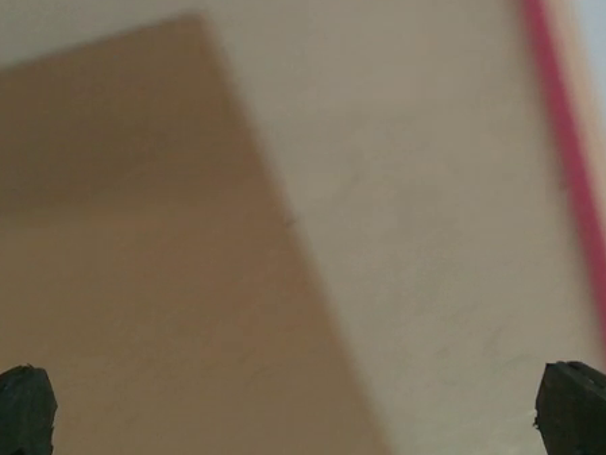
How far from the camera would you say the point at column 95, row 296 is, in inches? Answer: approximately 8.4 in
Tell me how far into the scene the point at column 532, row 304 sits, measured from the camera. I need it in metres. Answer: approximately 0.261 m
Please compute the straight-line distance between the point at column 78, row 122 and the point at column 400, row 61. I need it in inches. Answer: approximately 6.1 in
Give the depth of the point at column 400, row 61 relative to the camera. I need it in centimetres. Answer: approximately 26.4 cm
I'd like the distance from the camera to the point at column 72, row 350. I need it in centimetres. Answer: approximately 20.9 cm
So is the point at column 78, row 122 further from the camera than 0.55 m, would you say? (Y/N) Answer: N
